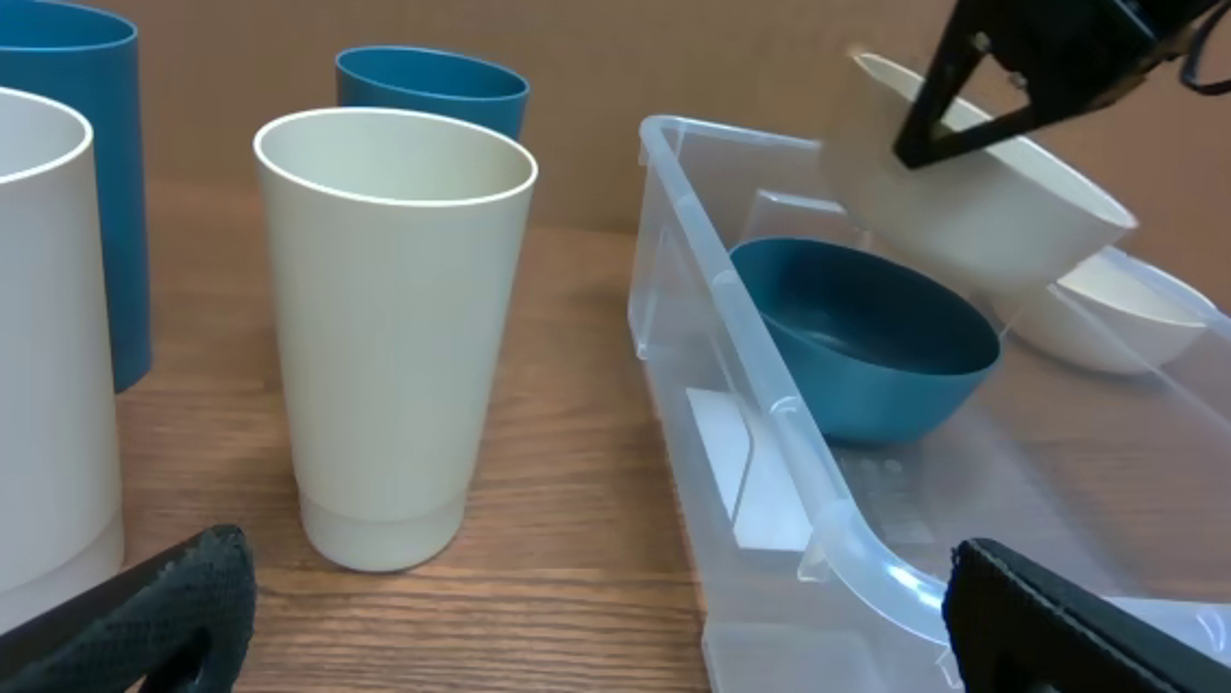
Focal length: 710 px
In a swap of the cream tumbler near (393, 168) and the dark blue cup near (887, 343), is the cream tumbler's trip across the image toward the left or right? right
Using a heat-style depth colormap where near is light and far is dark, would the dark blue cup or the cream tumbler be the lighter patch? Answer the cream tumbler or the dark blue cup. the cream tumbler
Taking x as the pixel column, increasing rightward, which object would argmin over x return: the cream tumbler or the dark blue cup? the cream tumbler
